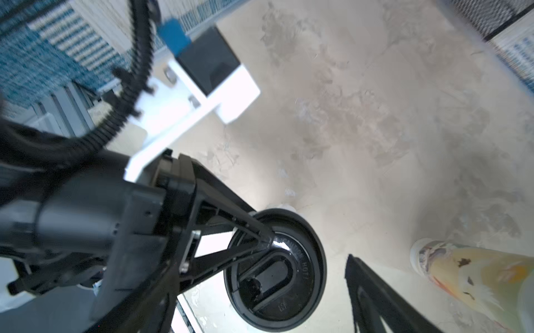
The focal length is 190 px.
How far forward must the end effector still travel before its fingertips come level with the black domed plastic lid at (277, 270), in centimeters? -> 3.7 cm
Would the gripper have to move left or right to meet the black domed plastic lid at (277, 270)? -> Right
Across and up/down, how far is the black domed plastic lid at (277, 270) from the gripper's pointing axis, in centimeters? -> 1.0 cm right and 5.1 cm down
